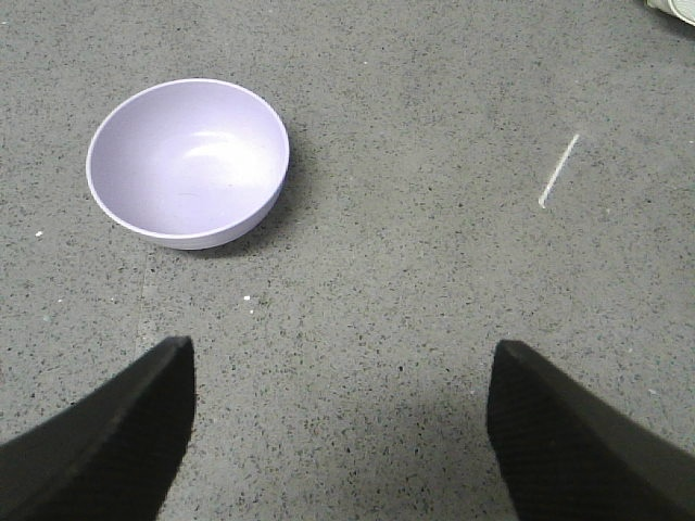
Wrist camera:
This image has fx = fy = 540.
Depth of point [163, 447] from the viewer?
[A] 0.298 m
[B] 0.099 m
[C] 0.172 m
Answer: [B]
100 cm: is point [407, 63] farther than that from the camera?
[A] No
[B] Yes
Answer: [A]
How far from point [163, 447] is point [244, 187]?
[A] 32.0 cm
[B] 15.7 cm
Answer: [A]
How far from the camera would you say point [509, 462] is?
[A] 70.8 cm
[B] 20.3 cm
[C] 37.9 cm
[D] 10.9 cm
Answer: [D]
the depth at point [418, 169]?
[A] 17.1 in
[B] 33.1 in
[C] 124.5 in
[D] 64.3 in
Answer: [A]
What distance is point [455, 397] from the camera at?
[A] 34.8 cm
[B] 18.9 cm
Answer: [A]
